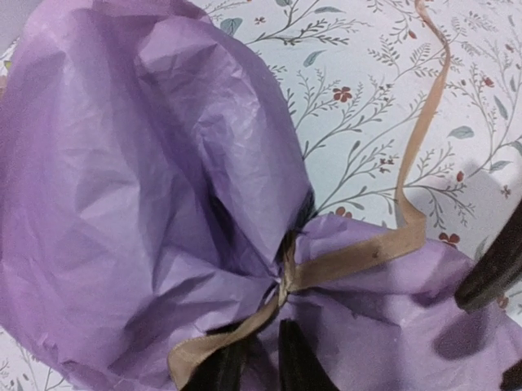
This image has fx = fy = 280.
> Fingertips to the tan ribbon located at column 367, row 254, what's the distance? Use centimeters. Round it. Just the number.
5
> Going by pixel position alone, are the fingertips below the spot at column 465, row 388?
no
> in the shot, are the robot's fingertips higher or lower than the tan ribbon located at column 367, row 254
lower
